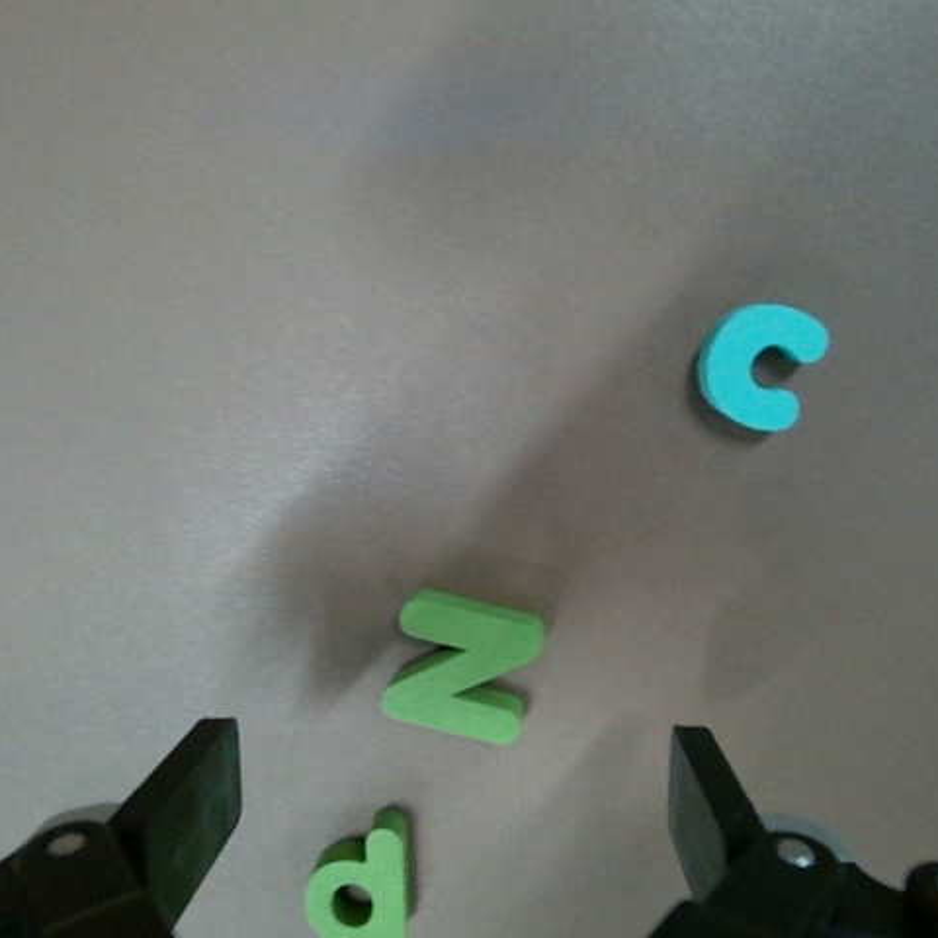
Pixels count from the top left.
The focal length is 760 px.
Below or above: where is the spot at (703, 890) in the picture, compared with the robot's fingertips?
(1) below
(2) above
(1)
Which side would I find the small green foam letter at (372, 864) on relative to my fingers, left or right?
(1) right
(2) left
(2)
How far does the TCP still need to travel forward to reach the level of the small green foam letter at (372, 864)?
9 millimeters
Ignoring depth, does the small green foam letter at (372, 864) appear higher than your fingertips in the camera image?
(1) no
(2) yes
(1)
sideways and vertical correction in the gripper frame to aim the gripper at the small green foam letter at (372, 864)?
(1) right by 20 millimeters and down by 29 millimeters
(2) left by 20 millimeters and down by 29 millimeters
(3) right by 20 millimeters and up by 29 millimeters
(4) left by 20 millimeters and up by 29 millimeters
(2)
